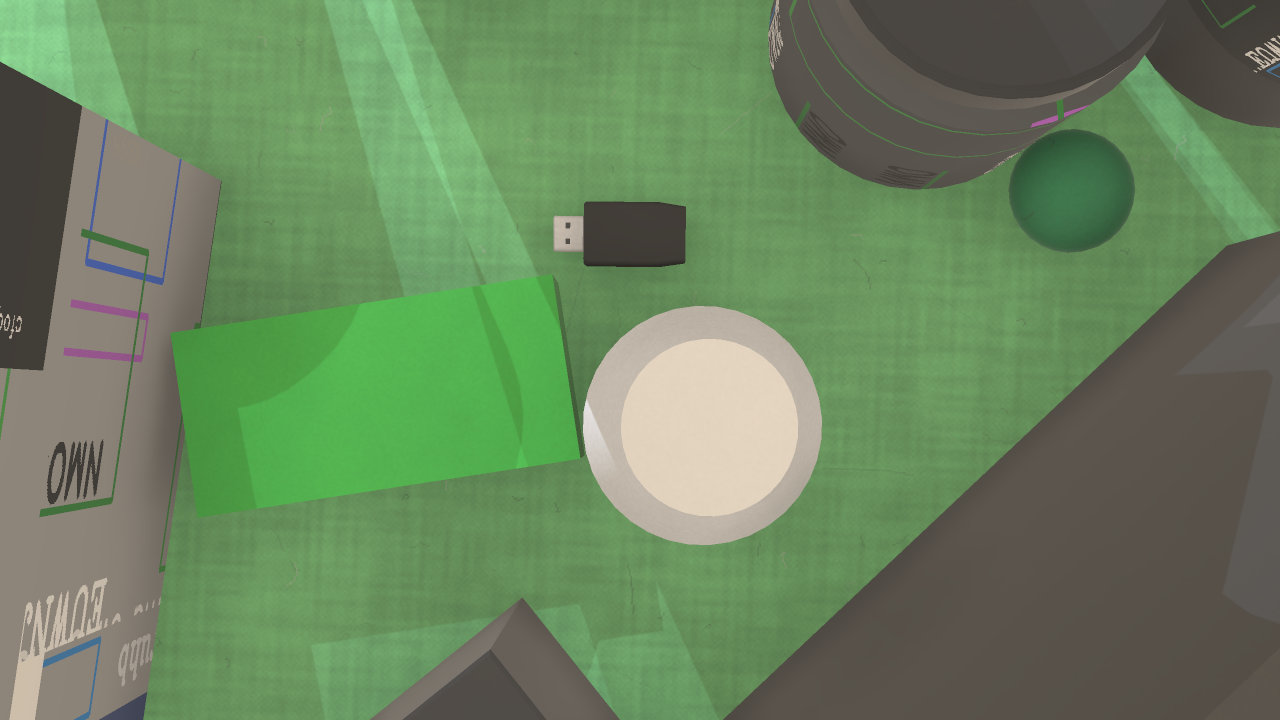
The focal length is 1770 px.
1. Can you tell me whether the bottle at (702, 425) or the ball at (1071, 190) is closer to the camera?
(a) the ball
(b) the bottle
b
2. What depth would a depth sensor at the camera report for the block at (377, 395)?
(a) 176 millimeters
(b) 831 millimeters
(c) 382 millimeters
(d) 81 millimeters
c
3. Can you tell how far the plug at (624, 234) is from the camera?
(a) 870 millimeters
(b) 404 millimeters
b
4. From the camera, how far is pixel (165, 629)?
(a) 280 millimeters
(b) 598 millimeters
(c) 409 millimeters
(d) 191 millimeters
c
